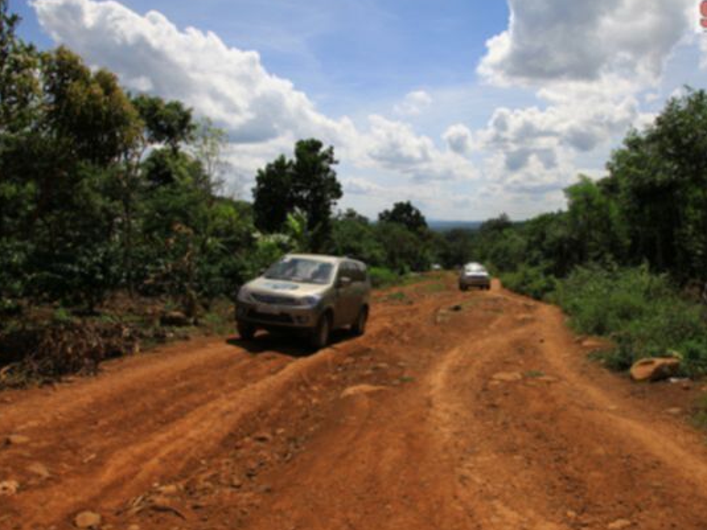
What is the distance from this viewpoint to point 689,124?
1695cm

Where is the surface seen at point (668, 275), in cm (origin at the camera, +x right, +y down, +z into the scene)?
(1003, 34, 1757)

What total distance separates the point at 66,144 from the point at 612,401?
8944 millimetres

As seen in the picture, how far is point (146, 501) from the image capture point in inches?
182

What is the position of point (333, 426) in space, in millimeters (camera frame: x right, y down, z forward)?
(-231, 1905, 6656)

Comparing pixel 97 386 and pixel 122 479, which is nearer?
pixel 122 479

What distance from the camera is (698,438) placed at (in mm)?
5948

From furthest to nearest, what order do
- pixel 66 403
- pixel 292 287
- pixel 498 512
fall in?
pixel 292 287, pixel 66 403, pixel 498 512

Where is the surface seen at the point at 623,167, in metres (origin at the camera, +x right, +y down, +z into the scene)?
(10.98, -3.98, 22.55)

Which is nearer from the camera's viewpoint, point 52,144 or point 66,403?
point 66,403

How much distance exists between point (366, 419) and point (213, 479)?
2.13 m

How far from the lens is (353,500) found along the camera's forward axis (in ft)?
14.8

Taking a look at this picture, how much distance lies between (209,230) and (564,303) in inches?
534

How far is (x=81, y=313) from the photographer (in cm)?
1224

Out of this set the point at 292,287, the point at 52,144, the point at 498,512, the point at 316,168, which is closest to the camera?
the point at 498,512

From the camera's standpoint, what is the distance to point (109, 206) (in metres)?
14.6

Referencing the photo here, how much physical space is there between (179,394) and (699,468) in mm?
5923

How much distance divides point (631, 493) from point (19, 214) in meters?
13.7

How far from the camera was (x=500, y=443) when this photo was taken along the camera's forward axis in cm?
586

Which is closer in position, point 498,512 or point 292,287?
point 498,512

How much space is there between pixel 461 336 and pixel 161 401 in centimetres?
866

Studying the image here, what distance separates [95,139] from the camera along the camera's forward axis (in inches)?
354

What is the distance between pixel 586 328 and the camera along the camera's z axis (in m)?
13.8
